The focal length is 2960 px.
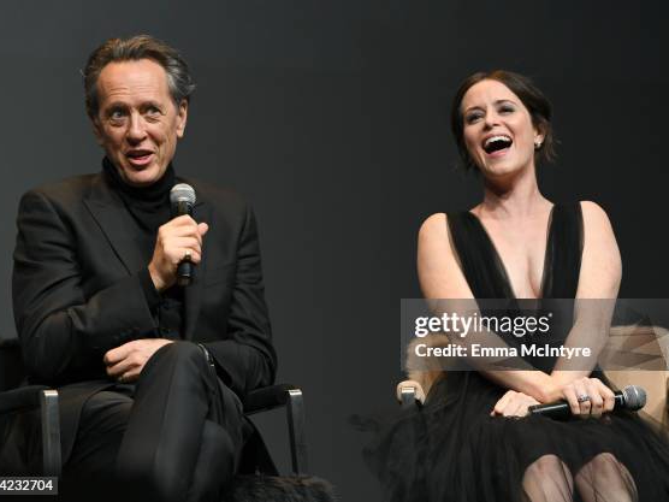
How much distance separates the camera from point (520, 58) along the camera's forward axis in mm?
8883

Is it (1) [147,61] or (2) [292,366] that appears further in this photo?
(2) [292,366]

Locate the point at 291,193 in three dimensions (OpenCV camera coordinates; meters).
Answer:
(-0.13, -0.17, 8.85)

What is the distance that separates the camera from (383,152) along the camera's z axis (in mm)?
8945

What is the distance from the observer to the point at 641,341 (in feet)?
22.9

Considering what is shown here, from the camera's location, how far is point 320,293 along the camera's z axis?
8875 millimetres

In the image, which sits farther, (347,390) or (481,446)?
(347,390)

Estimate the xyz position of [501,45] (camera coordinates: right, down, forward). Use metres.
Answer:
(0.50, -0.62, 8.91)

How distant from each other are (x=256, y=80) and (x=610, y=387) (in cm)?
240

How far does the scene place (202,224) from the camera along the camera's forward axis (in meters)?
6.33

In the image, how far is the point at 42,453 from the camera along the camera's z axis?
610 cm

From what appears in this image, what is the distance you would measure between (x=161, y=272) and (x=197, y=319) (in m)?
0.35

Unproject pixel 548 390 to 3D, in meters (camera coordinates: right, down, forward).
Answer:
(0.46, 0.30, 6.44)

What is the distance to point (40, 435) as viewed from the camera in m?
6.30

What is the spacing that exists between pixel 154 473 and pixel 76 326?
93cm

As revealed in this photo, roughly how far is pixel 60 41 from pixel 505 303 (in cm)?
208

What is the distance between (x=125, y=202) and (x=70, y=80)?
5.65 feet

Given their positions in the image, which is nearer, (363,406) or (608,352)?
(608,352)

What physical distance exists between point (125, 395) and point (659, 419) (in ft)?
4.14

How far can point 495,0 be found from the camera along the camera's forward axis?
8937mm

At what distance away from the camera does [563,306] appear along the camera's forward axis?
6.77m
